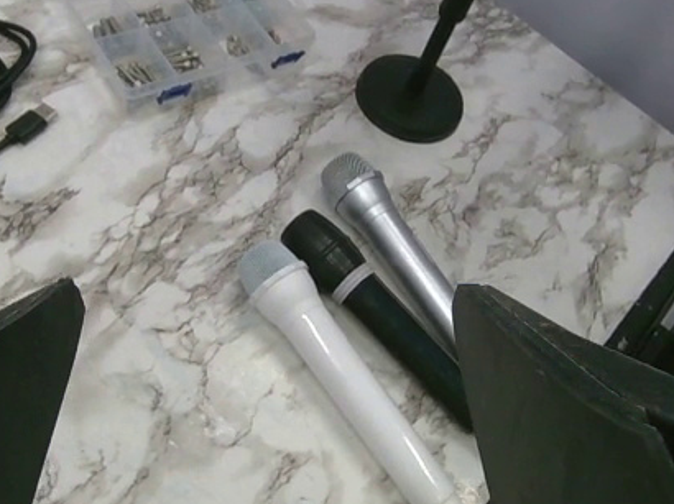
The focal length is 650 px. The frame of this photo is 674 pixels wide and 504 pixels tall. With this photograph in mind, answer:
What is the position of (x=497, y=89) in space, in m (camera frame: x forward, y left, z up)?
(0.694, -0.172, 0.175)

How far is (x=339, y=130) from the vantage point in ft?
1.979

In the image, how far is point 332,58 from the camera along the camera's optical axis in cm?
65.3

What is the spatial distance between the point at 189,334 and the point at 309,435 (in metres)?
0.111

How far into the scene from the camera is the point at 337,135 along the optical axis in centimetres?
59.9

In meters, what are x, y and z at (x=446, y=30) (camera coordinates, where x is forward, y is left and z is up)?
(0.565, -0.096, 0.196)

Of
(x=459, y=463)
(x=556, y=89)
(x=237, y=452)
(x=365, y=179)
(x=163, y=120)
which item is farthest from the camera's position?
(x=556, y=89)

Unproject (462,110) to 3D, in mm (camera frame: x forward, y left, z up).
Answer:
(646, -125, 142)

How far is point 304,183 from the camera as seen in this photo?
559 millimetres

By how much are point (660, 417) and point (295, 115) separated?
548 millimetres

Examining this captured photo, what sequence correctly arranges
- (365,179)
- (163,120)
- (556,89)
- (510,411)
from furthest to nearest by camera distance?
1. (556,89)
2. (163,120)
3. (365,179)
4. (510,411)

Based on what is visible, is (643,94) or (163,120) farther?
(643,94)

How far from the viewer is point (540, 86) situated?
715mm

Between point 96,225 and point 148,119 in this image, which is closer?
point 96,225

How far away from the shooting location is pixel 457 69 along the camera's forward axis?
69.5 cm

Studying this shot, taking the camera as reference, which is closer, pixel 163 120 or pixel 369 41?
pixel 163 120

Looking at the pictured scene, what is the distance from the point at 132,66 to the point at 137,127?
0.173 ft

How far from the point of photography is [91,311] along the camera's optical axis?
45.0 cm

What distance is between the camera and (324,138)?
23.35 inches

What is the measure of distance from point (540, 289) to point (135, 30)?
42.1cm

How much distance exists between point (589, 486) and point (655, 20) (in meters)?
0.762

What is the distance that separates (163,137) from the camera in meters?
0.545

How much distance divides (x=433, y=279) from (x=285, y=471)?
0.591 ft
